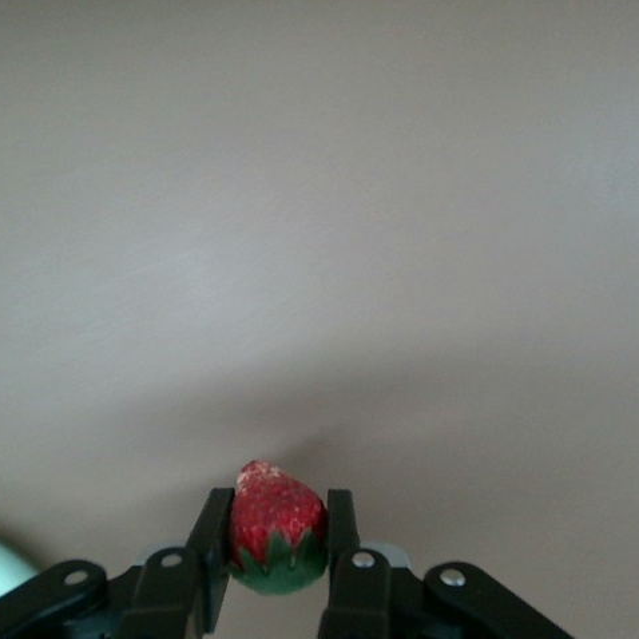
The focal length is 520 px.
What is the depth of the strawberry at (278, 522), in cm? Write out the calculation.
Physical size ~ 3.5 cm
Edge pixels: (276, 594), (280, 470)
Size in the image = sqrt((280 - 276)**2 + (594 - 470)**2) = 124 px
Depth = focal length * physical size / size in the image = 520 * 3.5 / 124 = 14.7 cm
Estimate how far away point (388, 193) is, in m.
0.281
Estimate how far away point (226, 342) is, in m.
0.271
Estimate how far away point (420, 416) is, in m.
0.282
